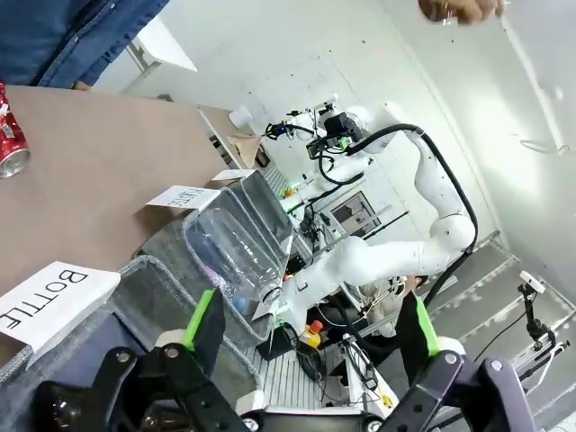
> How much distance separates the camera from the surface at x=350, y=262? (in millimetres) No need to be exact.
931 mm
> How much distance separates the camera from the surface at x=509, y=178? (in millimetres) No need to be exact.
2540 mm
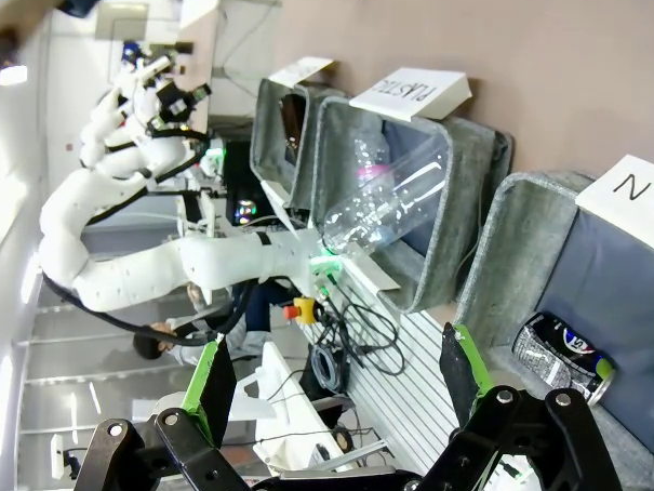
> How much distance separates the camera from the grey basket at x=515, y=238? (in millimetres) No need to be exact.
343 mm
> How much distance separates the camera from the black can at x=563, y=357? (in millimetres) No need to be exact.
309 mm
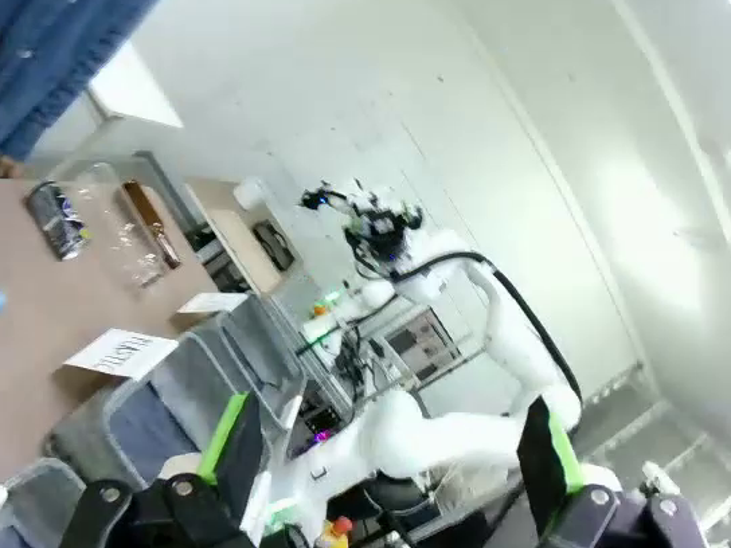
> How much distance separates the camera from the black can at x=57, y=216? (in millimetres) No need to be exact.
595 mm
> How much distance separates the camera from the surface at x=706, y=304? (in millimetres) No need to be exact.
2193 mm
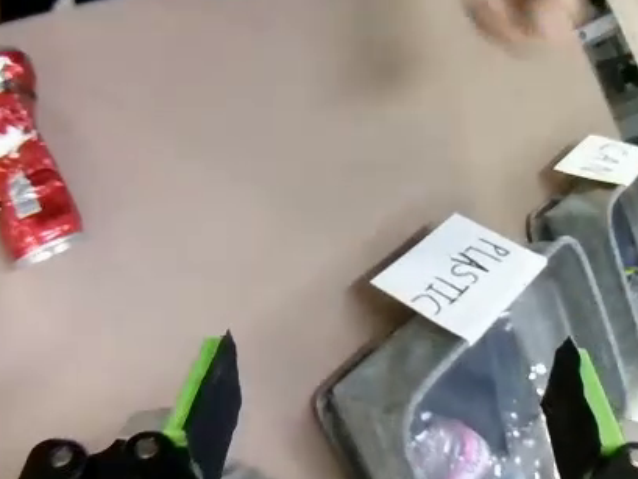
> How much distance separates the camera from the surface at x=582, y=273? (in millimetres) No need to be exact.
553 mm
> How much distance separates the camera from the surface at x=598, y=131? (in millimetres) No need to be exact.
771 mm
